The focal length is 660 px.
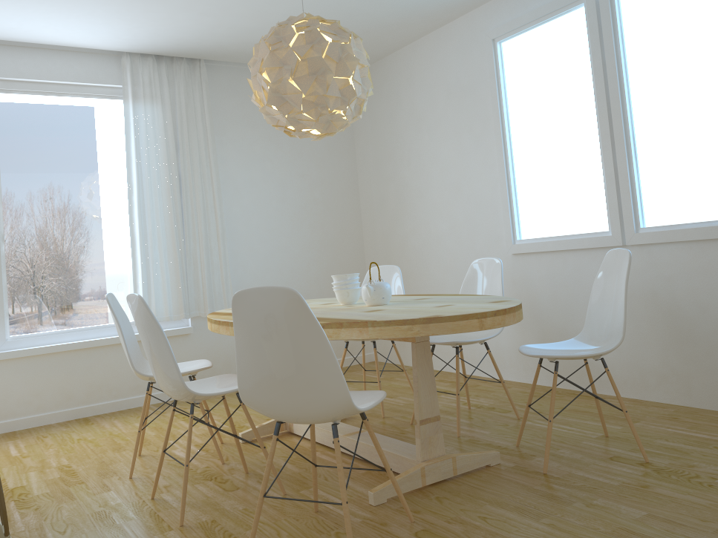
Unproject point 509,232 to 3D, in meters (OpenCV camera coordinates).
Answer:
(1.04, -0.25, 4.53)

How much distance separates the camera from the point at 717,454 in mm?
2825

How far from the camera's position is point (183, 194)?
17.0ft

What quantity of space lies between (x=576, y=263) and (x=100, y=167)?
140 inches

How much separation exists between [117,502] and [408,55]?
3986mm

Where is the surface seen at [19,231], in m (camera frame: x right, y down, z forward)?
(-2.43, -0.27, 4.73)

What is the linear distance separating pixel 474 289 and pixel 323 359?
2.05m

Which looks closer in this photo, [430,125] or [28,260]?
[28,260]

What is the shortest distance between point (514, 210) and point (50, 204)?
11.0 ft

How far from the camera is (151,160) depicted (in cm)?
506

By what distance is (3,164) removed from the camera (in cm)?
468

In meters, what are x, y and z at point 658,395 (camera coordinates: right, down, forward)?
(1.69, 0.71, 3.76)

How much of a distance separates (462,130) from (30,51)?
323cm

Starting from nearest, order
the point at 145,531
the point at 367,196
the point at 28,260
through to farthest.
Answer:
the point at 145,531 < the point at 28,260 < the point at 367,196

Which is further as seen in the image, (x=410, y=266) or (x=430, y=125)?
(x=410, y=266)

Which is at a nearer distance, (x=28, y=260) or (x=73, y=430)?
(x=73, y=430)

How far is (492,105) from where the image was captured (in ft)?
14.9

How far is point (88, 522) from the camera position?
273cm

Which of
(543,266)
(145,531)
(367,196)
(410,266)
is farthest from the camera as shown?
(367,196)

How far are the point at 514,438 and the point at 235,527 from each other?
58.0 inches

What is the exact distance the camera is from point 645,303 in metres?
3.76

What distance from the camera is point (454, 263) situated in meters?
5.13

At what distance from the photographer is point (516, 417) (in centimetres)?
373
